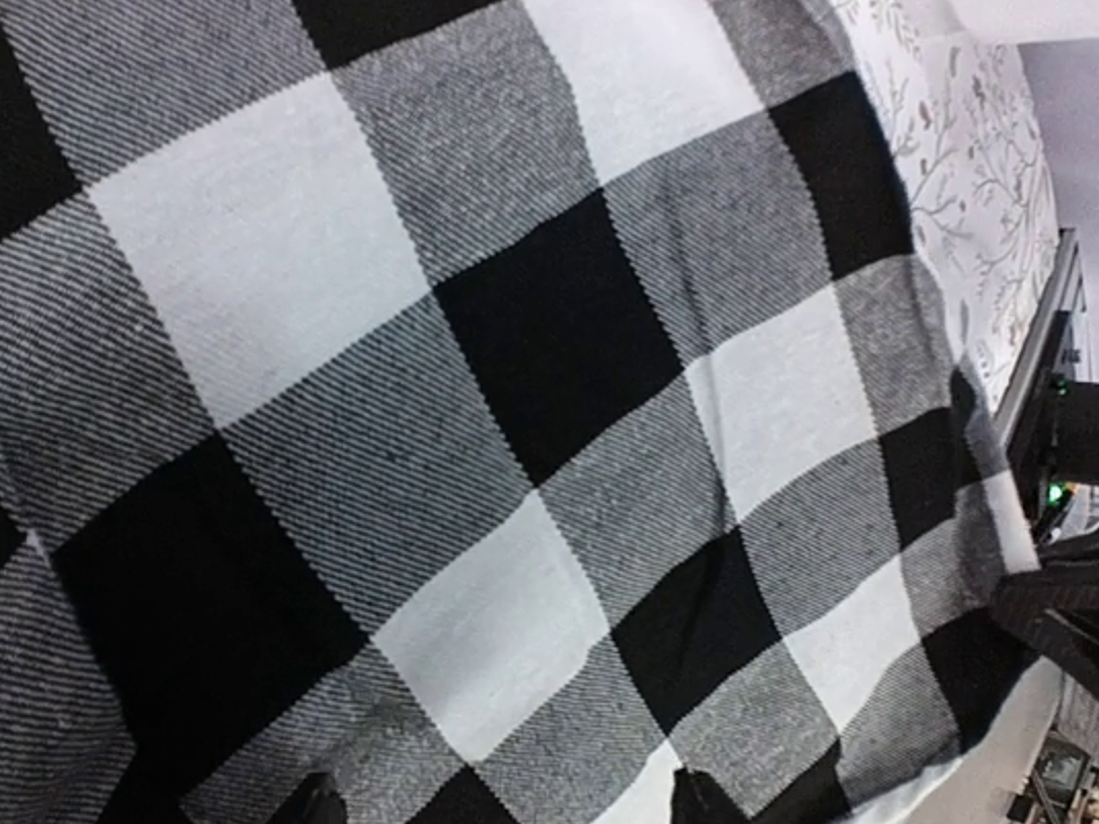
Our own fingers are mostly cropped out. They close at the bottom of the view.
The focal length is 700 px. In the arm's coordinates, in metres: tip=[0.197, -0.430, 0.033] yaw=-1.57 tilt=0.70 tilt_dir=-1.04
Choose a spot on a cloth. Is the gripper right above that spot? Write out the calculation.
Cloth: at (415, 383)
Where the gripper would land: (425, 738)
Error right in the picture ≈ -0.001 m
Error up in the picture ≈ 0.061 m
Picture right, in the arm's axes = (cos(yaw), sin(yaw)) = (cos(-1.57), sin(-1.57)) = (0.001, -1.000)
Picture up, in the arm's axes = (-sin(yaw), cos(yaw)) = (1.000, 0.001)
Move = error right * picture right + error up * picture up = -0.001 * (0.001, -1.000) + 0.061 * (1.000, 0.001) = (0.061, 0.001) m
New position = tip + move = (0.197, -0.430) + (0.061, 0.001) = (0.258, -0.429) m
Distance to move = sqrt(0.061^2 + 0.001^2) = 0.061 m
Lined up (within 0.02 m)? 0.061 >= 0.02, so no
